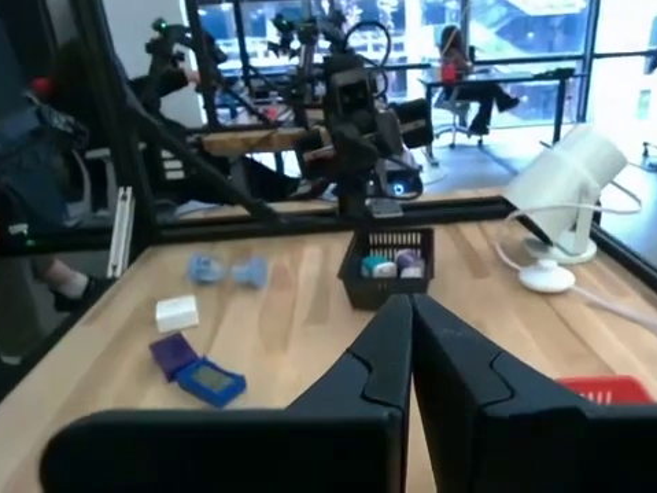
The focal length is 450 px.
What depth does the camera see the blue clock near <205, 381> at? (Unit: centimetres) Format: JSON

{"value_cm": 42.5}

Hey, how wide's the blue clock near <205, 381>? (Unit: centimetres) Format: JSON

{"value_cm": 3.6}

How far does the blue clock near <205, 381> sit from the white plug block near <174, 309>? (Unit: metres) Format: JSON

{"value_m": 0.135}

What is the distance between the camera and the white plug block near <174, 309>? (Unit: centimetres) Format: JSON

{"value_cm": 52.5}

